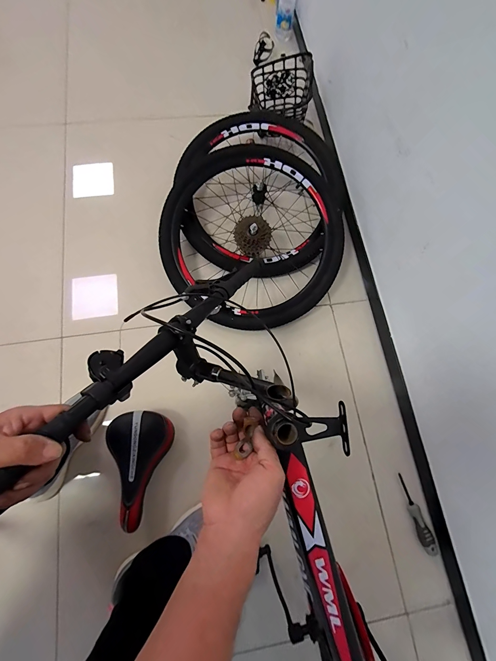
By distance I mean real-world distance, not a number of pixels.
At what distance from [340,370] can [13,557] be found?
3.157ft

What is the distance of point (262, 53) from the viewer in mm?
1276

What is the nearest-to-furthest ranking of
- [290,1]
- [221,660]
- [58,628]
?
[221,660] < [58,628] < [290,1]

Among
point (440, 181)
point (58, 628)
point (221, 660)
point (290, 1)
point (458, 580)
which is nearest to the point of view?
point (221, 660)

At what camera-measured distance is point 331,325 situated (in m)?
0.928

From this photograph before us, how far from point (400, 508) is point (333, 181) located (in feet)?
3.288

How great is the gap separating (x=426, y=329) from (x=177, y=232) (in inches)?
30.95

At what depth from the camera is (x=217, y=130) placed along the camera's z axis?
3.186ft

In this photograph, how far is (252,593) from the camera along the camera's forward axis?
0.703 metres

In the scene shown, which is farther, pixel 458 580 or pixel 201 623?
pixel 458 580

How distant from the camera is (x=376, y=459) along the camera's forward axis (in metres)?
0.864

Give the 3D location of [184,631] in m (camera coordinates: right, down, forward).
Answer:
(-0.055, 0.263, 0.261)

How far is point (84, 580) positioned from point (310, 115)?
1.611 meters

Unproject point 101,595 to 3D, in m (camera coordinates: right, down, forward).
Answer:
(-0.342, 0.619, 0.698)

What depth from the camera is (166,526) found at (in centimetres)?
74.7

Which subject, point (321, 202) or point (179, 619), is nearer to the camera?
point (179, 619)

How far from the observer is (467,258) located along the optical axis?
0.837m

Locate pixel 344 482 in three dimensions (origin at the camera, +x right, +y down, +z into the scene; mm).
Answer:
(258, 406, 798)

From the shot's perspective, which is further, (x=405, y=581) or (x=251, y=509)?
(x=405, y=581)

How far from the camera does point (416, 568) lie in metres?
0.762

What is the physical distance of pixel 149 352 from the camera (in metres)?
0.415

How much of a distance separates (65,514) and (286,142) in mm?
1325

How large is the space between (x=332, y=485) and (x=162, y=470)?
457 millimetres
